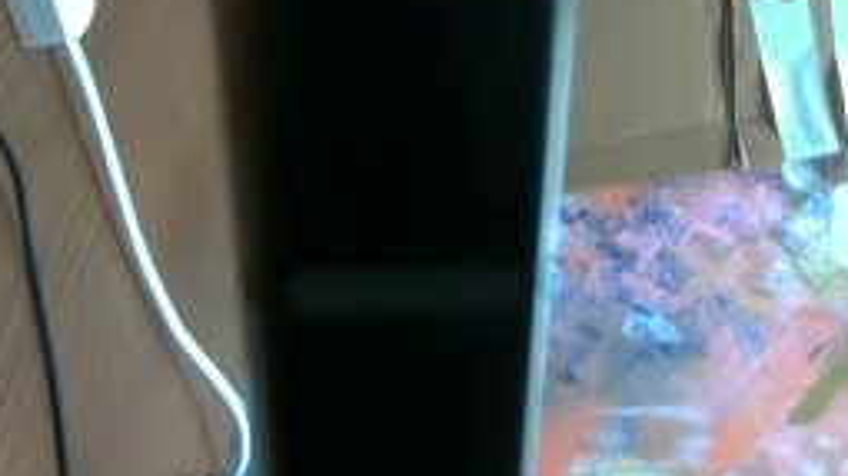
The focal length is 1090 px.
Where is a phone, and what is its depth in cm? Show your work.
Position in the image: (397, 208)
Opposite edges: (237, 206), (553, 206)
Span in pixels = 553 - 237 = 316 px
True span: about 1.5 cm
Distance from the camera = focal length * true span / span in pixels = 1090 * 1.5 / 316 = 5.2 cm
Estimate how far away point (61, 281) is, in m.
0.53
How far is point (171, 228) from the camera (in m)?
0.71
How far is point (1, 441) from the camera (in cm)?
44.5
